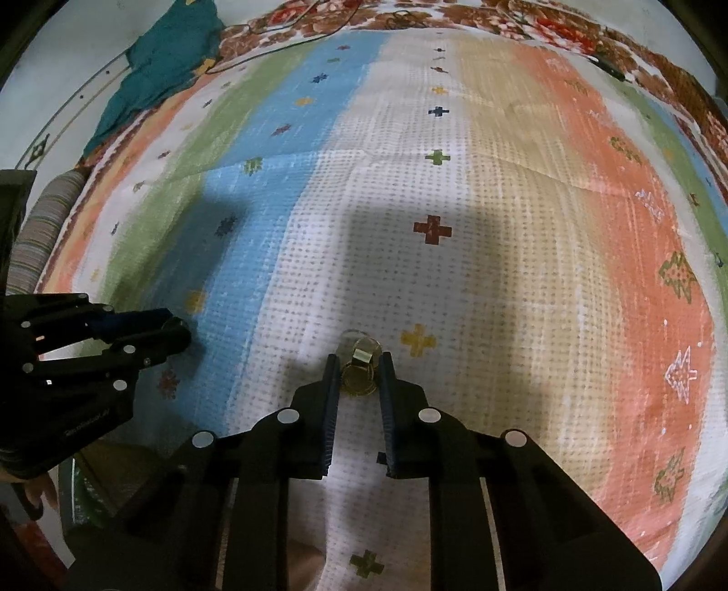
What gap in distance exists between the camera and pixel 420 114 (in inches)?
7.29

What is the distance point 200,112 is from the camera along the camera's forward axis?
0.288 m

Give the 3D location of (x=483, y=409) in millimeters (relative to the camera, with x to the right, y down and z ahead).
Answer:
(51, 48, 105)

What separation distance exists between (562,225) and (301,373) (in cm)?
16.3

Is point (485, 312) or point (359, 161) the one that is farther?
point (359, 161)

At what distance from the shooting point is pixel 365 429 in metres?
0.111

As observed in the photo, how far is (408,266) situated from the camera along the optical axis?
0.446 ft

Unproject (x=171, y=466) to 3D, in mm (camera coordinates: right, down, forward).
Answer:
(-51, 45, 51)

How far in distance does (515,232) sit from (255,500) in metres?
0.158

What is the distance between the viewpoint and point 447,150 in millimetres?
162

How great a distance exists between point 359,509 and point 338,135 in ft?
0.780

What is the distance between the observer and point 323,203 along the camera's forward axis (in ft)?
0.533

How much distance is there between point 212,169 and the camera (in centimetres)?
21.2

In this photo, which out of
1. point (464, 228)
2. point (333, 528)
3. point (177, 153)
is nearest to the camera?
point (333, 528)

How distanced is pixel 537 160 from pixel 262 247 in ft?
0.632

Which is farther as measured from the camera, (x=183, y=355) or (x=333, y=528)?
(x=183, y=355)

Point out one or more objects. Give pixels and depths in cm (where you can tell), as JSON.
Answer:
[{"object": "thin cable", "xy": [279, 49]}, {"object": "pale square stone", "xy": [362, 355], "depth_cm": 11.9}, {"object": "teal cloth", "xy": [159, 68]}, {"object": "striped cushion", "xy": [41, 236]}]

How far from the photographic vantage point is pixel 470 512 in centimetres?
4.3
